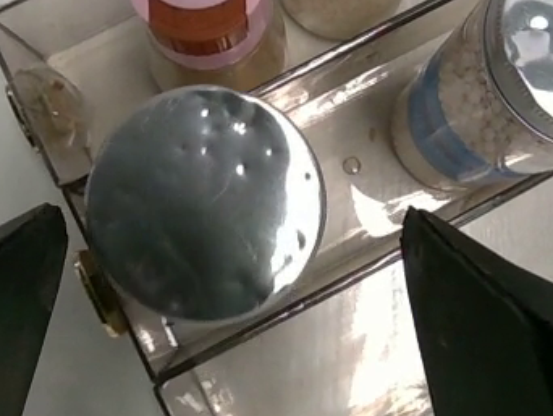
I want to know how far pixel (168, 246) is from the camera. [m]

0.149

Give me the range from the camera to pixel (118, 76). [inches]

11.9

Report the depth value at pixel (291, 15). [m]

0.300

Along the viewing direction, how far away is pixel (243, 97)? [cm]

15.3

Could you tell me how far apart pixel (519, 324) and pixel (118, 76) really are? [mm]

255

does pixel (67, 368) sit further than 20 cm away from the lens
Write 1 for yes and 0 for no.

1

